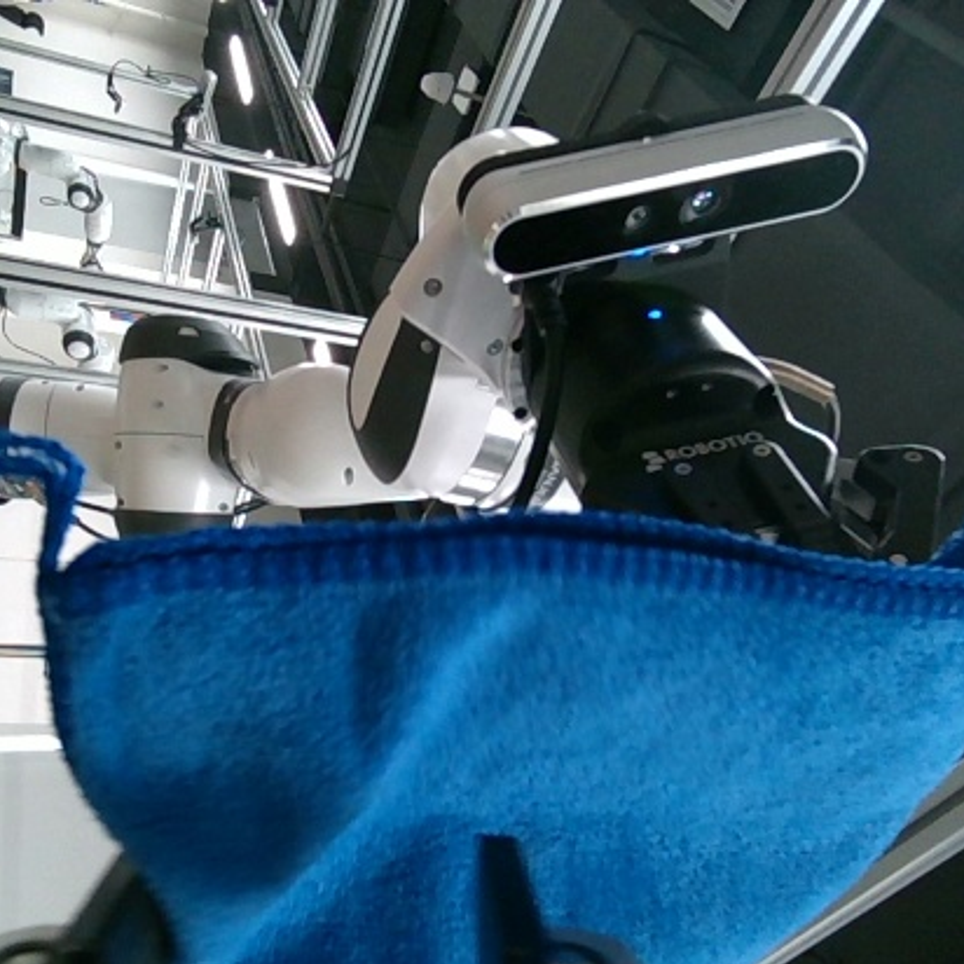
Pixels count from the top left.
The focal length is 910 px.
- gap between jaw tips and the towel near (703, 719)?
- Estimated at 76 millimeters.
